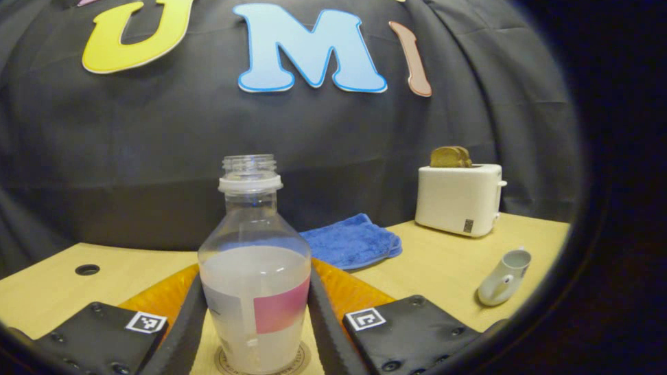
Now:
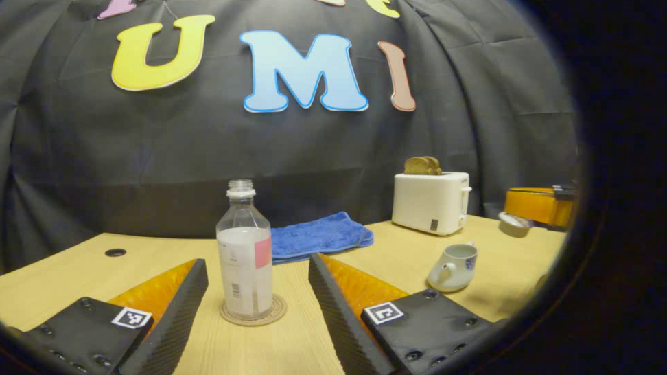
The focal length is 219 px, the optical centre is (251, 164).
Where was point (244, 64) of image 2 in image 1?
[238, 39]
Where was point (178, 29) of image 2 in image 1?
[161, 5]
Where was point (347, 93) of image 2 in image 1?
[362, 72]
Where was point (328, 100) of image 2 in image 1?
[341, 79]
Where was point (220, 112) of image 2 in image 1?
[209, 94]
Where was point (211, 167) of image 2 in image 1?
[200, 161]
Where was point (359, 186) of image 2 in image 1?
[380, 182]
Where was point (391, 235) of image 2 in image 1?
[420, 240]
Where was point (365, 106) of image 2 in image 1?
[383, 87]
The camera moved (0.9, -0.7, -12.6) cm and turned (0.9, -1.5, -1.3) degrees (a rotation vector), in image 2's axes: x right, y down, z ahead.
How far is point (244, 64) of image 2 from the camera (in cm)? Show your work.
Same point in image 1: (238, 39)
Lens distortion: too large to triangulate
Estimated depth ≈ 57.1 cm
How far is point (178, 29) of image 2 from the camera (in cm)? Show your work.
Same point in image 1: (161, 5)
Lens distortion: too large to triangulate
Estimated depth ≈ 56.8 cm
